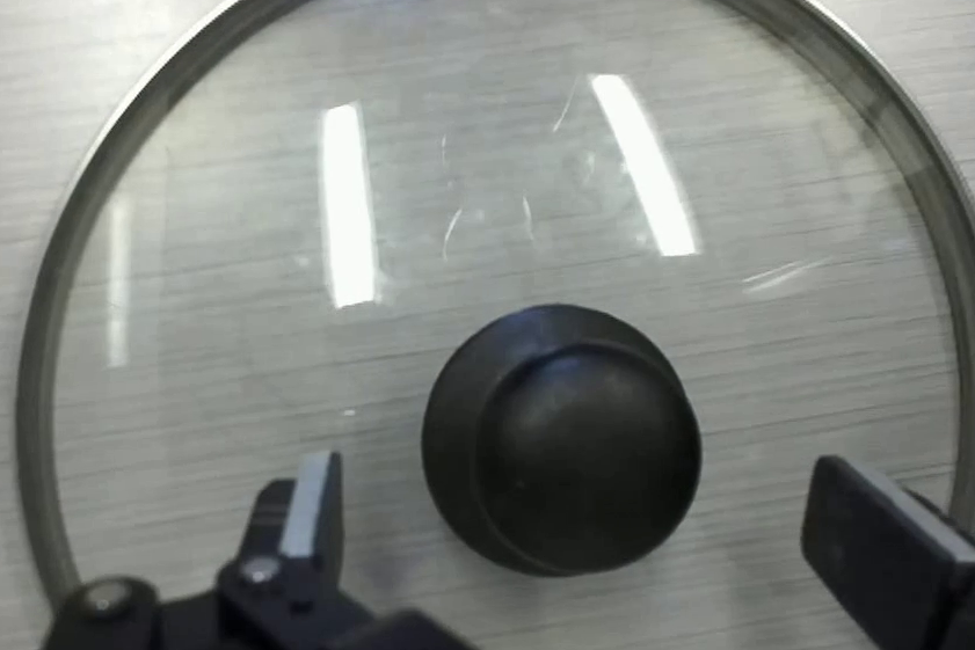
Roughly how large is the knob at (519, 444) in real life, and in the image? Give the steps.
Actual size ~ 5.8 cm
Edge pixels: (422, 458), (696, 421)
Apparent size = sqrt((696 - 422)**2 + (458 - 421)**2) = 276 px
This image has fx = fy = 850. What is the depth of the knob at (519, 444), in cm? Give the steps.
Depth = focal length * actual size / apparent size = 850 * 5.8 / 276 = 17.9 cm
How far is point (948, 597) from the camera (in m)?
0.12
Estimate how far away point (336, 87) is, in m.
0.21
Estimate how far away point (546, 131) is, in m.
0.22
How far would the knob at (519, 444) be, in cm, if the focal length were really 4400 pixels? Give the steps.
Depth = focal length * actual size / apparent size = 4400 * 5.8 / 276 = 92.5 cm
